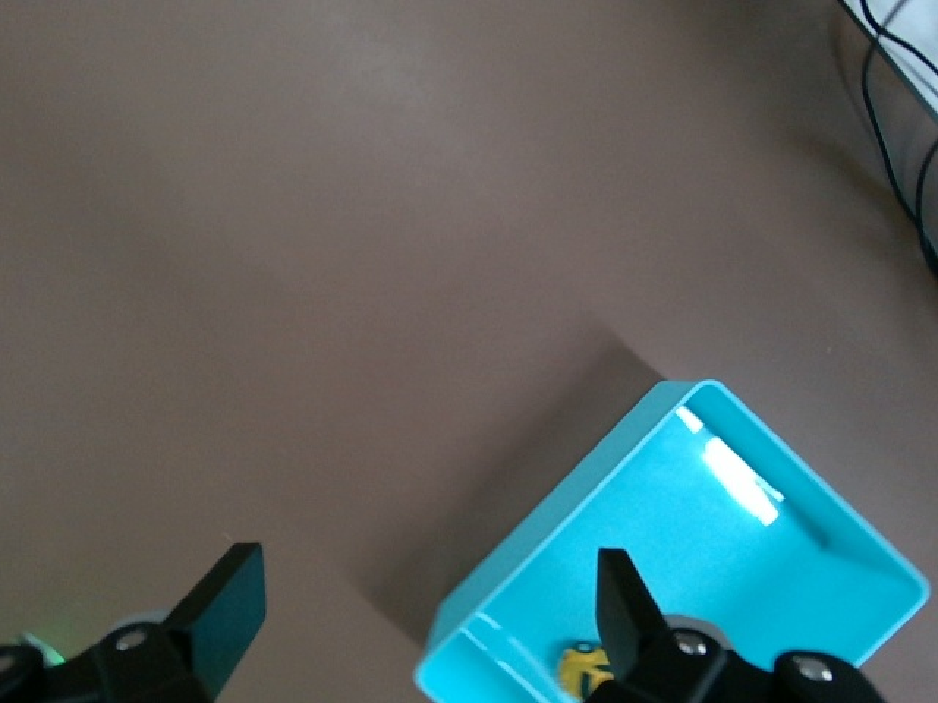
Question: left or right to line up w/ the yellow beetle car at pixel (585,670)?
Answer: right

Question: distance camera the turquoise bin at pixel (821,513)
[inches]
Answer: 18.2 inches

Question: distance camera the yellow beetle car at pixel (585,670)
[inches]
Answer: 19.6 inches

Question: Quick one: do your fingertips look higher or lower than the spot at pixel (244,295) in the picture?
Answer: lower

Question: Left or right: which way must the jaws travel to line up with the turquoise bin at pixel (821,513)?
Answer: right

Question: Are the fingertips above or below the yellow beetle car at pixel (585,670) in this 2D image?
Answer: above

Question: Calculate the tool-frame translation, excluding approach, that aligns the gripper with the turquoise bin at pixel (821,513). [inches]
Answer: right by 11.8 inches, then down by 4.1 inches

